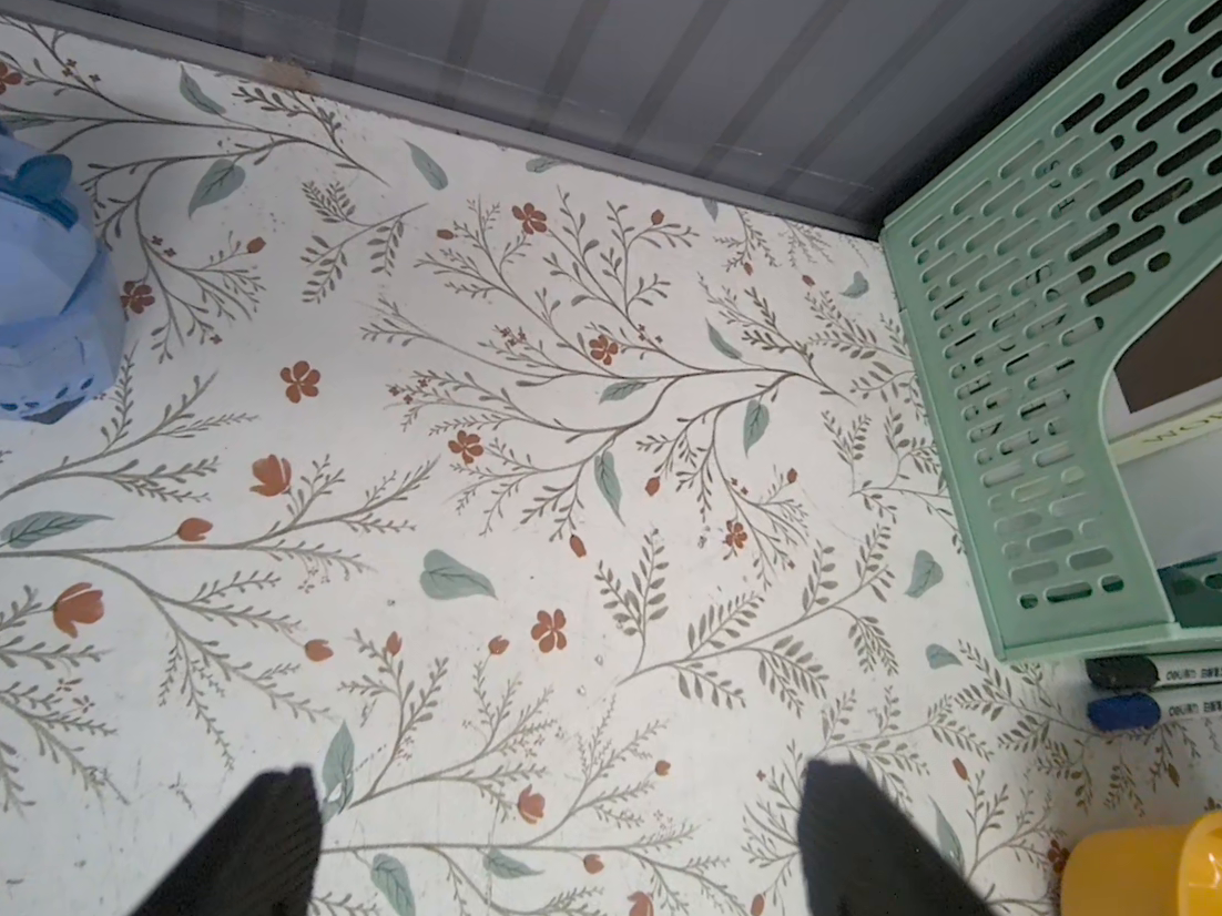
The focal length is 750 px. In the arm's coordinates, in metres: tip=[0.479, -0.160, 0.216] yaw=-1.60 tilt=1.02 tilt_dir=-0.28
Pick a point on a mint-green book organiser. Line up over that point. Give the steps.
Mint-green book organiser: at (1040, 318)
Going straight down, the gripper lands at: (339, 813)
Offset right in the picture ≈ 0.312 m
Offset up in the picture ≈ 0.205 m
Picture right, in the arm's axes = (cos(yaw), sin(yaw)) = (cos(-1.60), sin(-1.60)) = (-0.029, -1.000)
Picture up, in the arm's axes = (-sin(yaw), cos(yaw)) = (1.000, -0.029)
Move = offset right × picture right + offset up × picture up = 0.312 × (-0.029, -1.000) + 0.205 × (1.000, -0.029) = (0.196, -0.318) m
Goal = tip + move = (0.479, -0.160) + (0.196, -0.318) = (0.675, -0.478) m
Distance to move = √(0.196² + (-0.318)²) = 0.374 m
Lined up already (within 0.02 m)? 0.374 ≥ 0.02, so no
